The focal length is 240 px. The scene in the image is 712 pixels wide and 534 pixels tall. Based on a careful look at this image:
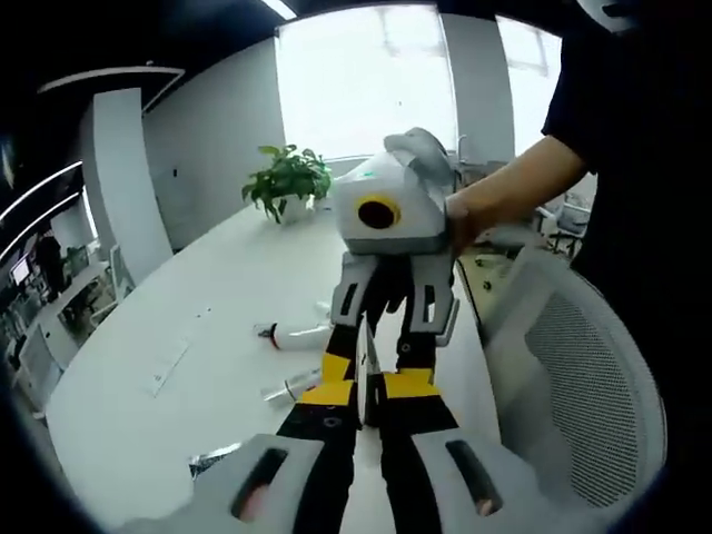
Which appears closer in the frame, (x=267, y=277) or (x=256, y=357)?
(x=256, y=357)

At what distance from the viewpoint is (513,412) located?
25.2cm

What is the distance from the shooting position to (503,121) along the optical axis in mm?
1752

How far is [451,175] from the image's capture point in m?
0.146

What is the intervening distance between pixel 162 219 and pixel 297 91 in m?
2.877

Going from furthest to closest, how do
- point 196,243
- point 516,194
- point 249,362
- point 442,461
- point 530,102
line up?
point 530,102 → point 196,243 → point 249,362 → point 516,194 → point 442,461

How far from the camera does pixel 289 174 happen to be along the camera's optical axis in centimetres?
84.8

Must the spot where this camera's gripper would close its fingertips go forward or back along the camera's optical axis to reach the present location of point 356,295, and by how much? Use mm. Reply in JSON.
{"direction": "forward", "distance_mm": 46}

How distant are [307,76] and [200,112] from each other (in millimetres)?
1484

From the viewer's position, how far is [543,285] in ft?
0.863

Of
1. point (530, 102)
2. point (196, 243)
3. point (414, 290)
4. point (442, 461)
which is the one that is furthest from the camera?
point (530, 102)

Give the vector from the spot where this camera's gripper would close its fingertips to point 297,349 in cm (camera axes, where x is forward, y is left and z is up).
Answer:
(25.2, 10.5, -9.3)

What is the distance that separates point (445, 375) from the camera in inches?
11.96

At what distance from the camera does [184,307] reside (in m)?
0.509

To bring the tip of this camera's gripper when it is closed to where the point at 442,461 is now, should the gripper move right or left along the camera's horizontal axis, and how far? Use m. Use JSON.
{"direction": "right", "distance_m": 0.024}

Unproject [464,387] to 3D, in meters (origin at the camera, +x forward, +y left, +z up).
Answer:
(0.279, -0.148, -0.172)

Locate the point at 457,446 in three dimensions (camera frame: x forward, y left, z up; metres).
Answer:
(0.048, -0.028, -0.052)

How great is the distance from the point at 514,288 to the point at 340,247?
505 millimetres

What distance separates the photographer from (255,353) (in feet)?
1.228

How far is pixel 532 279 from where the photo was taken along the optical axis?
283 mm

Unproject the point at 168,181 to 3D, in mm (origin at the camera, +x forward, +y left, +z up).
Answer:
(2441, 2833, 1248)

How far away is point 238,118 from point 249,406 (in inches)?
113.47

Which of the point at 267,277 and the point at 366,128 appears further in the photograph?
the point at 366,128

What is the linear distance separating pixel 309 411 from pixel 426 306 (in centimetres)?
9.7

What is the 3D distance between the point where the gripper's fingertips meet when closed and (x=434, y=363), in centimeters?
4.7

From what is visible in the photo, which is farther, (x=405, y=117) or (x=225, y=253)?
(x=405, y=117)

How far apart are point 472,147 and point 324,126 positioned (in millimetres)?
1525
